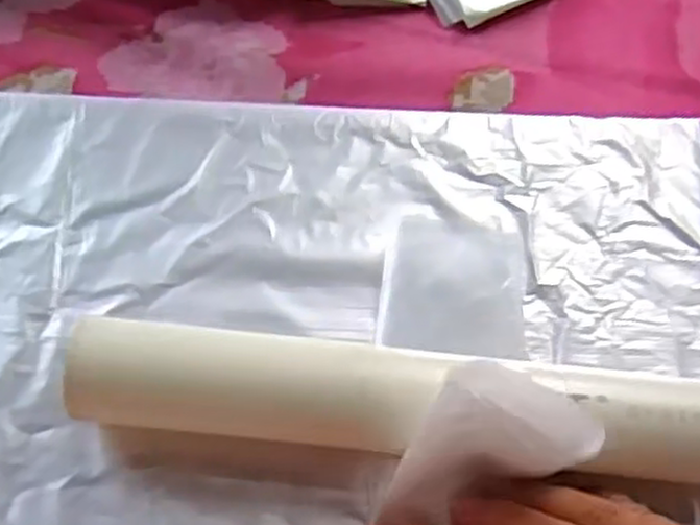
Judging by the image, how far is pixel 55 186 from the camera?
351mm

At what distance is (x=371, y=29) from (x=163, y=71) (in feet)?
0.337

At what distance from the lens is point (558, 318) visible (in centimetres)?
33.5

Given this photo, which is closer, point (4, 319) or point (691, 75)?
point (4, 319)

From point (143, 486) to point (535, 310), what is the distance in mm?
173

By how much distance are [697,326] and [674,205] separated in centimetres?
5.7

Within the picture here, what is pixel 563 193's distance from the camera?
0.361 metres

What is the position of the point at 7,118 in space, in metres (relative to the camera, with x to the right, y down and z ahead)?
(-0.153, -0.064, 0.362)

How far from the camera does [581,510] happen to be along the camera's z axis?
271 mm

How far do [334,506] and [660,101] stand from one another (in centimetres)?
24.5

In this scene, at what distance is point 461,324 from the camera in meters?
0.327

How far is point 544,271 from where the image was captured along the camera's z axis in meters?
0.344

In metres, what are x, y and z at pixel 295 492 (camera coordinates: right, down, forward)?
(-0.021, 0.088, 0.301)

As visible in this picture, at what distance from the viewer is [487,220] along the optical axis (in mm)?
353

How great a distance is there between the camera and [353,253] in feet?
1.128

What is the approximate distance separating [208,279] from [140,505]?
0.095 m

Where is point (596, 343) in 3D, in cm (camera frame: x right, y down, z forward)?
(10.3, 3.4, 33.2)

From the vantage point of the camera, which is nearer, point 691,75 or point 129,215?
point 129,215

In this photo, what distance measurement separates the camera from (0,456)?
300mm

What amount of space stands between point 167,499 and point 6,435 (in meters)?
0.067
